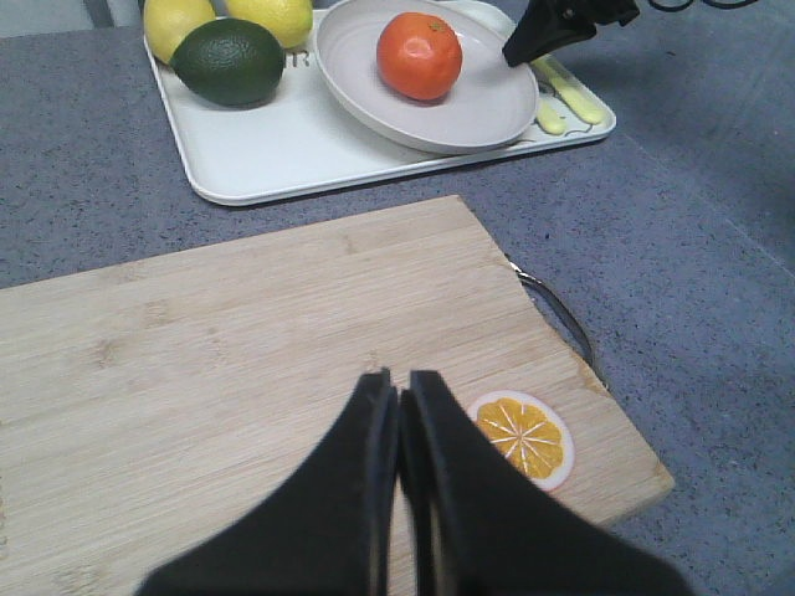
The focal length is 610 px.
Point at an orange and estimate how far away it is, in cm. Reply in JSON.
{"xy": [417, 52], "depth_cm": 50.1}
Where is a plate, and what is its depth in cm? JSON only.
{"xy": [487, 111], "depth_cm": 55.6}
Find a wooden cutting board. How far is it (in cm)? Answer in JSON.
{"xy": [172, 381], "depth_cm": 31.7}
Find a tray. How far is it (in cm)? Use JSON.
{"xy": [296, 145], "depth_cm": 48.6}
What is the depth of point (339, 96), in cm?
48.0
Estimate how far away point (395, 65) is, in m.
0.500
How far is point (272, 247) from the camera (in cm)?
39.1
